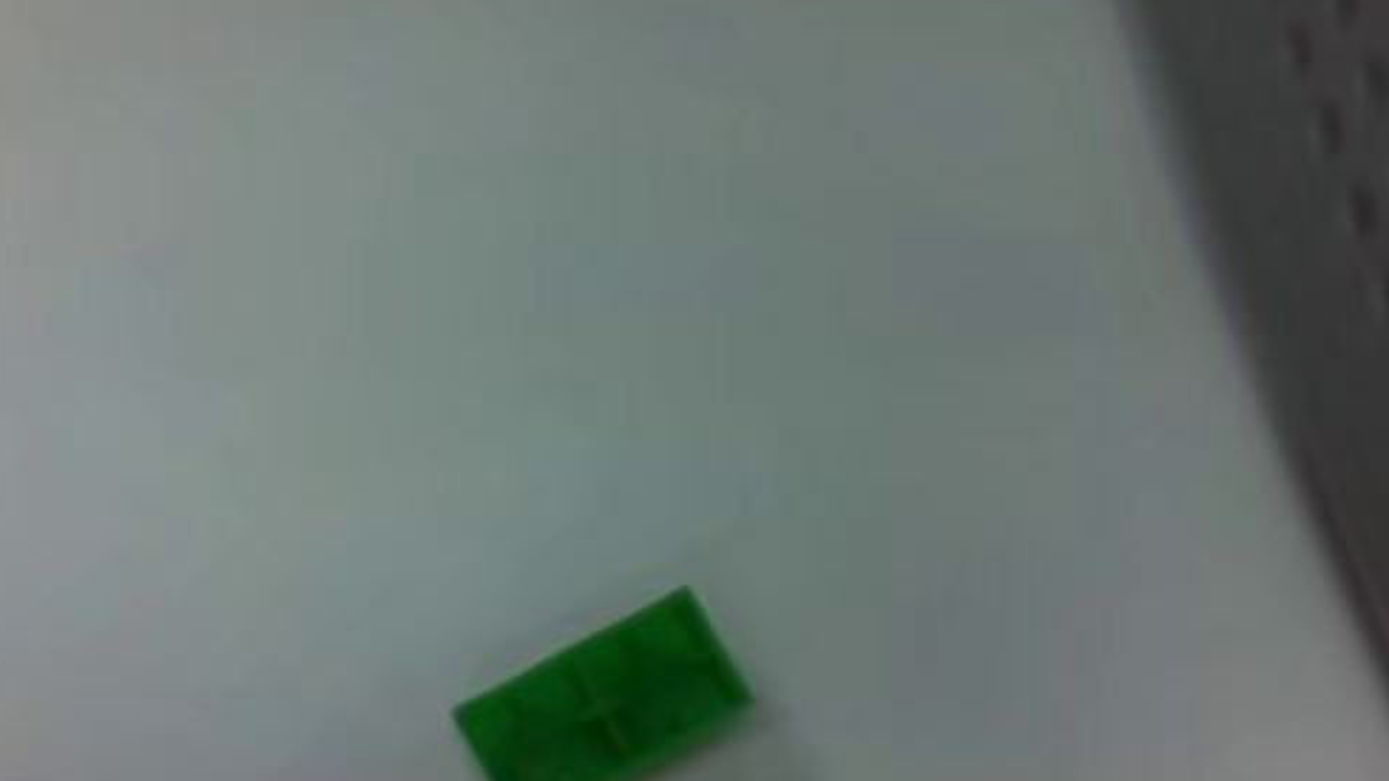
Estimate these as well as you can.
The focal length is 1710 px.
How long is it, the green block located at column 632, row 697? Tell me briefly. Roughly 3.2 centimeters at its longest.
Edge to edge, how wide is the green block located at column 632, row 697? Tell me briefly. 1.7 centimeters wide.
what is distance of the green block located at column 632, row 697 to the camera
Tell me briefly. Somewhere near 20.4 centimeters.
